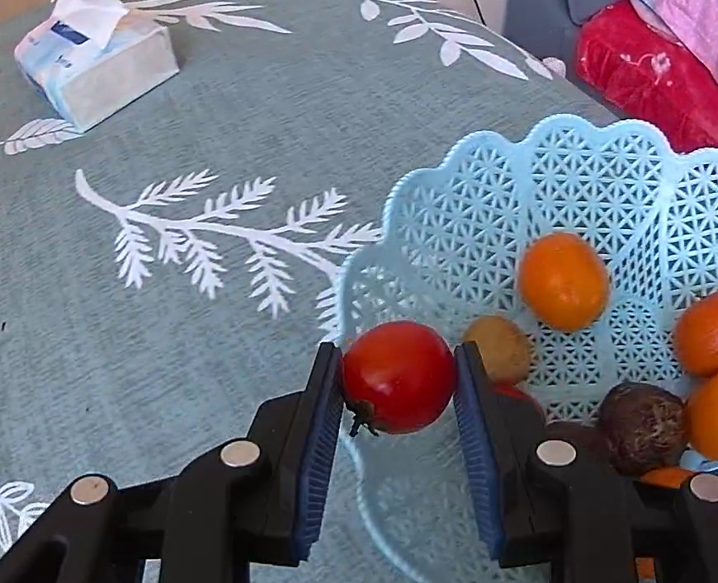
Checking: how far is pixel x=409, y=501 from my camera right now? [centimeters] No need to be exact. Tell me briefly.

14 cm, roughly.

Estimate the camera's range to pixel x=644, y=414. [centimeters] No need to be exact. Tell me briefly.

Around 16 cm.

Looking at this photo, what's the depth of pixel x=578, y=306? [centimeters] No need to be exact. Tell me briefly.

Somewhere near 18 cm.

